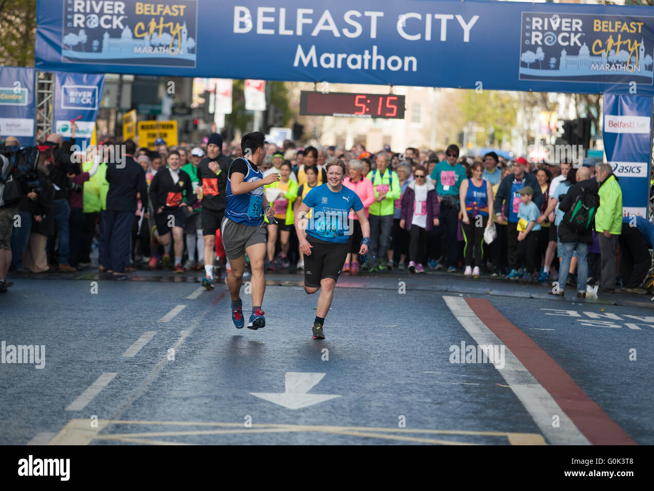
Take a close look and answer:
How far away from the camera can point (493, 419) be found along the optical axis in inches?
257

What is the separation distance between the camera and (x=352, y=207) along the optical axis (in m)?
10.3

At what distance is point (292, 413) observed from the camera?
6539mm

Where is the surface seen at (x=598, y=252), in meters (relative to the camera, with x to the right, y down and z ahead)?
(4.73, 0.12, 16.58)

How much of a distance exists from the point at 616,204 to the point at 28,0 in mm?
18544

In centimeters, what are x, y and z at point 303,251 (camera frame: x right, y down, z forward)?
(-24, 6, 967)

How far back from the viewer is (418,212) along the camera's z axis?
17.7 meters

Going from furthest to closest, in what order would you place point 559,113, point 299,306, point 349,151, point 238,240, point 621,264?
point 559,113
point 349,151
point 621,264
point 299,306
point 238,240

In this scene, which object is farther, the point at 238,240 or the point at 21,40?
the point at 21,40

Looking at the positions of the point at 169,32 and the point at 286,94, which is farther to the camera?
the point at 286,94

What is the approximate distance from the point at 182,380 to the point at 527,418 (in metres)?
2.72

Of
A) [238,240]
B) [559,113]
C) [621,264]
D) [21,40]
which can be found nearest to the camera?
[238,240]

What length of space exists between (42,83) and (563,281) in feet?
34.0

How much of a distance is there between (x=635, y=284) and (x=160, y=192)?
8.29 meters

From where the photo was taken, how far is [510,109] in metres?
62.4

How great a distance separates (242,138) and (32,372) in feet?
11.4

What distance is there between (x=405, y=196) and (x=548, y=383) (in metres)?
10.3

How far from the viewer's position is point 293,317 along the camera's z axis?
11234 millimetres

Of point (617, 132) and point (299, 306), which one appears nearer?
point (299, 306)

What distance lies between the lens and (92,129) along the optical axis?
17.4 metres

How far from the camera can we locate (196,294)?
13.2 metres

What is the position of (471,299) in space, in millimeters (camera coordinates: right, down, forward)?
(2072, 768, 13612)

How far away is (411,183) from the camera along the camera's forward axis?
58.9ft
